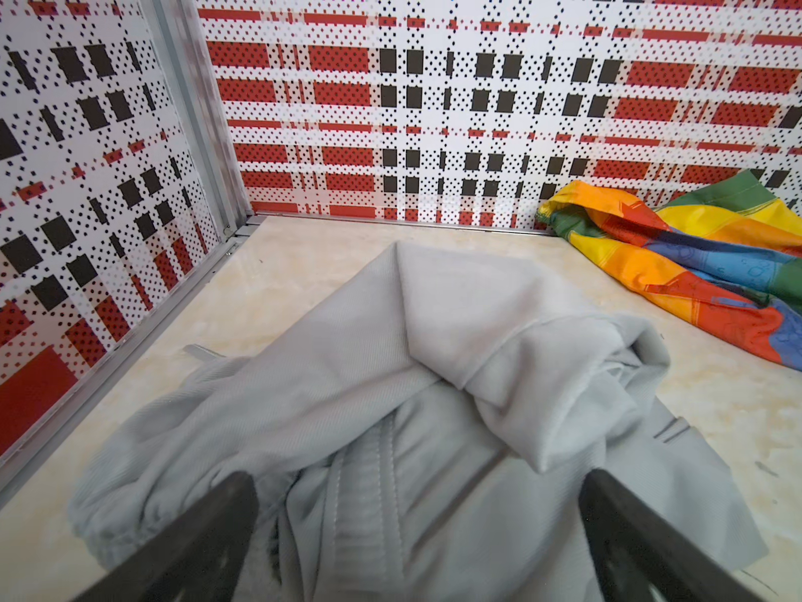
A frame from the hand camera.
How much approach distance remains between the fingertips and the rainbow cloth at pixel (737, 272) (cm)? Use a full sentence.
Along where the gripper points, the separation between its tips and the rainbow cloth at pixel (737, 272) is 24.8 cm.
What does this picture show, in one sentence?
A crumpled grey garment or cloth lies in front of two dark gripper fingers, with a multicoloured cloth behind it to the right and patterned panels around the back and left.
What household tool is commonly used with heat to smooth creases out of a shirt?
An iron
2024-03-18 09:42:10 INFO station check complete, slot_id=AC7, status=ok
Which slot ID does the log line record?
AC7
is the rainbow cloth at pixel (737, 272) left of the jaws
no
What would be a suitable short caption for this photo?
Crumpled grey fabric before a robot gripper
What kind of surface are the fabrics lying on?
They are lying on a flat, cream-coloured surface with a faint mottled look.
